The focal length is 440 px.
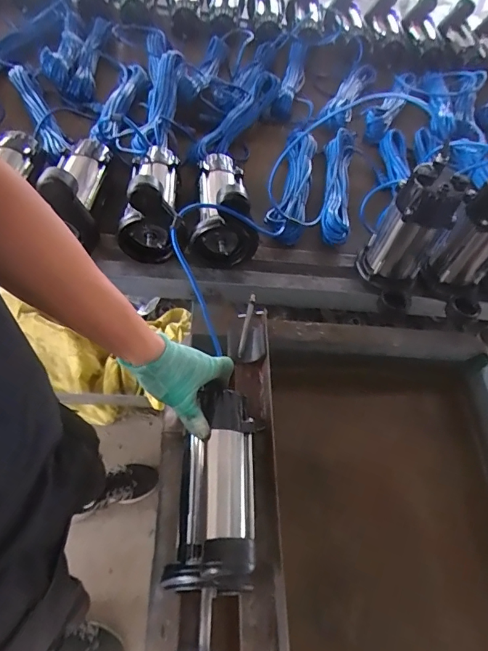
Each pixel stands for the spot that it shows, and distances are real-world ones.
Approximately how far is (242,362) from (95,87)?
77.9cm

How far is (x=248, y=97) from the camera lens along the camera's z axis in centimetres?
105.5

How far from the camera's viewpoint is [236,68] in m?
1.172

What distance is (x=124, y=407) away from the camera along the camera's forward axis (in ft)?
4.480

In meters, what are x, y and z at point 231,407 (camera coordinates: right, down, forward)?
(-0.016, 0.109, 0.581)

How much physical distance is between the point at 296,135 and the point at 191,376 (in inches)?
28.27

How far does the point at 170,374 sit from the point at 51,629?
362 mm

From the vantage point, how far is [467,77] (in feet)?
3.813

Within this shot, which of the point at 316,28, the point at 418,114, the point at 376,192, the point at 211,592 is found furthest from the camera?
the point at 316,28

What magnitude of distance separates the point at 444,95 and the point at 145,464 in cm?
134.3

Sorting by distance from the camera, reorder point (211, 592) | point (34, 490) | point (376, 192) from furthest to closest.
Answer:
1. point (376, 192)
2. point (211, 592)
3. point (34, 490)

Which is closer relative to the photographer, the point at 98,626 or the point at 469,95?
the point at 98,626

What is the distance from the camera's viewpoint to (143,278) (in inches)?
31.43

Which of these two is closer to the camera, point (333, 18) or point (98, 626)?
point (98, 626)

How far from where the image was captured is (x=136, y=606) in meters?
1.152

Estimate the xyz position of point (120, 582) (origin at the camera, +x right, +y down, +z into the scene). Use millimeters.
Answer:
(-334, 695, 1180)

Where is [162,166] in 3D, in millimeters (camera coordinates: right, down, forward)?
(-151, -298, 817)

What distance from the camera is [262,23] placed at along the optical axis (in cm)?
126.8

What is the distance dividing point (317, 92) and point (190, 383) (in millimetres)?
1047

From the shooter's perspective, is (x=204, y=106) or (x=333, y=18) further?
(x=333, y=18)

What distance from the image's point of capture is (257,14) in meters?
1.289

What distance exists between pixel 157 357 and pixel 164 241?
0.309m

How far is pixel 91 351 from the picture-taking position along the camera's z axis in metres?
1.391
